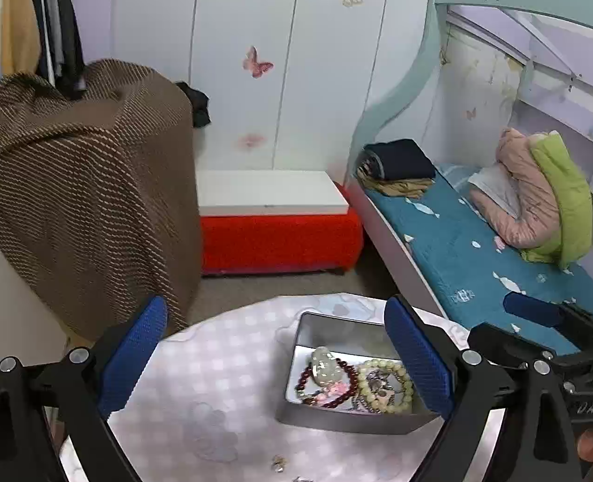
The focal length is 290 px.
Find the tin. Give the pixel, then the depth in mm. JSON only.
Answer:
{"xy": [322, 418], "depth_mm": 209}

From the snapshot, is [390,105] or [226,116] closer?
[226,116]

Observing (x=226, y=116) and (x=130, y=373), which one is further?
(x=226, y=116)

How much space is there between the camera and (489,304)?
76.9 centimetres

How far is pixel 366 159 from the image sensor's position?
1.225 metres

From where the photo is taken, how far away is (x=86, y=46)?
0.679 m

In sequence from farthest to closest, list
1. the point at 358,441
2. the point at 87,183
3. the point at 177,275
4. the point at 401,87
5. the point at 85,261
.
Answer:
the point at 401,87 → the point at 177,275 → the point at 85,261 → the point at 87,183 → the point at 358,441

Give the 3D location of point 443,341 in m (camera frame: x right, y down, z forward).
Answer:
(0.048, 0.033, 0.081)

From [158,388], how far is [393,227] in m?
0.988

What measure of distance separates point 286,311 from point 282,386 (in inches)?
3.86

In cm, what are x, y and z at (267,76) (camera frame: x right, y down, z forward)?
(-11.2, -67.7, 104.4)

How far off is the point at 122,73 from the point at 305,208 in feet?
2.781

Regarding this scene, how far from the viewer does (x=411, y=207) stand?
1.149m

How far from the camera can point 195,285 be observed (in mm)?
952

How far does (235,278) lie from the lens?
50.17 inches

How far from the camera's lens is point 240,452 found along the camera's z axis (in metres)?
0.206

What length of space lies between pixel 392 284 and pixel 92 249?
1.286 metres

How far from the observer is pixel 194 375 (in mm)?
259
